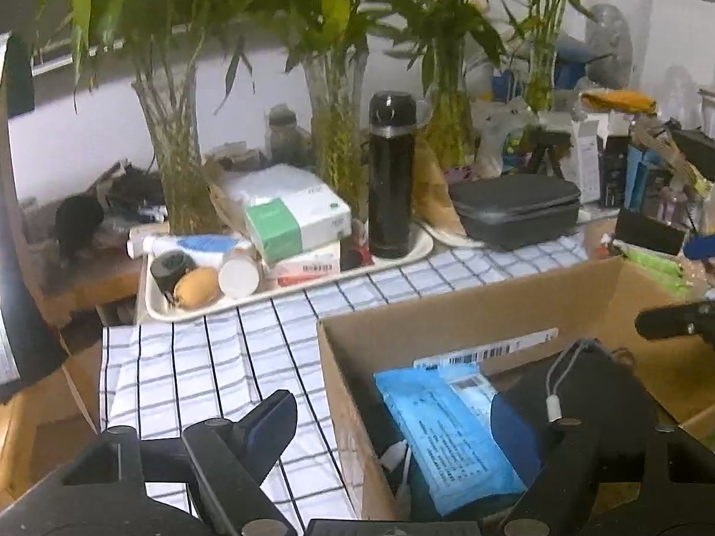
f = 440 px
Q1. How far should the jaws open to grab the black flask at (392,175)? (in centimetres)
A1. about 6.2cm

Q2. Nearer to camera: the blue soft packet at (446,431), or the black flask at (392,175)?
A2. the blue soft packet

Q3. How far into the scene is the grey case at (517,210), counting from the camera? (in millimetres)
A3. about 635mm

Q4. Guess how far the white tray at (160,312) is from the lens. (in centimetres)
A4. about 53.6cm

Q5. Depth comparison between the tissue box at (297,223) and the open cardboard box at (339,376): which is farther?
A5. the tissue box

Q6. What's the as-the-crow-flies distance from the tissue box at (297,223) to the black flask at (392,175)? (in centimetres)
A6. about 14.5cm

